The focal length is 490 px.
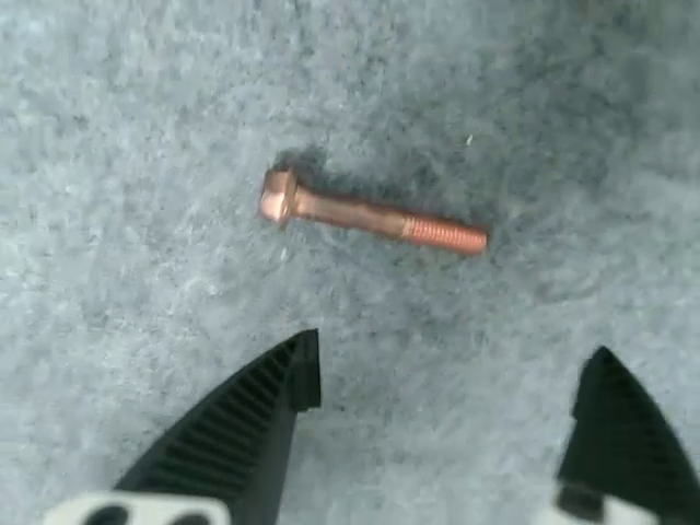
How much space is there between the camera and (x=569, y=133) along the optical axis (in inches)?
6.19

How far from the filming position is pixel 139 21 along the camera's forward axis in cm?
13.9

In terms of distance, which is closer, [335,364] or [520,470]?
[335,364]

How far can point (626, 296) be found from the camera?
181 millimetres

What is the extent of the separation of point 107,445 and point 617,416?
0.587ft

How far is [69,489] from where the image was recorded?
196 millimetres

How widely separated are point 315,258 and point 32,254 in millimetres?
93

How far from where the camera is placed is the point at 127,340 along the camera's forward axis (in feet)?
0.578

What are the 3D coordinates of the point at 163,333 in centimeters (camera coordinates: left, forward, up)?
(6.6, 17.6, -2.5)

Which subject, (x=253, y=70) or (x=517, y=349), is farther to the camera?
(x=517, y=349)

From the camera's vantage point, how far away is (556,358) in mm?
189

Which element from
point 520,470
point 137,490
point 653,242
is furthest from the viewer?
point 520,470

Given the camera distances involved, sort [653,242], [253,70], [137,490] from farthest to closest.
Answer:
[653,242]
[253,70]
[137,490]

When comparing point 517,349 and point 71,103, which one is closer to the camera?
point 71,103

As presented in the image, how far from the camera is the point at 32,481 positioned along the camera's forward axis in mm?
194

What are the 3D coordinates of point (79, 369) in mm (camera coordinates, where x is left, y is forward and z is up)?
(97, 179, -38)

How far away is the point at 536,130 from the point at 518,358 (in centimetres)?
8.5

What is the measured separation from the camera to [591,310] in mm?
182

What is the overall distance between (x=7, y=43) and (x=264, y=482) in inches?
5.53

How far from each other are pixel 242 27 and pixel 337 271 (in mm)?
81

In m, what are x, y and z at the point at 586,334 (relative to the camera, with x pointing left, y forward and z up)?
(-0.089, 0.186, -0.027)

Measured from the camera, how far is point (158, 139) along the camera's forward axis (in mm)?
152

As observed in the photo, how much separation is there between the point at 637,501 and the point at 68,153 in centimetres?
16.6
